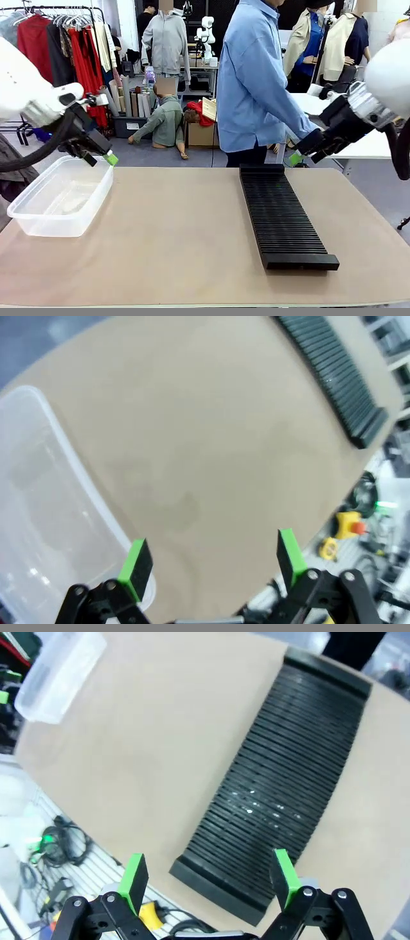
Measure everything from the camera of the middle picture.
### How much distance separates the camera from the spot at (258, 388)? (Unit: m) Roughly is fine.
I'd say 0.42 m.

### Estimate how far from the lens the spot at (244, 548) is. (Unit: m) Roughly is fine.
Looks like 0.40 m.

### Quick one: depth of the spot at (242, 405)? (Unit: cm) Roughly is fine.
41 cm from the camera.

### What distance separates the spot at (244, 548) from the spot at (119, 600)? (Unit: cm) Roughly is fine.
My estimate is 34 cm.

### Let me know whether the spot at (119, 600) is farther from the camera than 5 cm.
Yes.

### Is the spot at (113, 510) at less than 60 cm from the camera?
Yes.

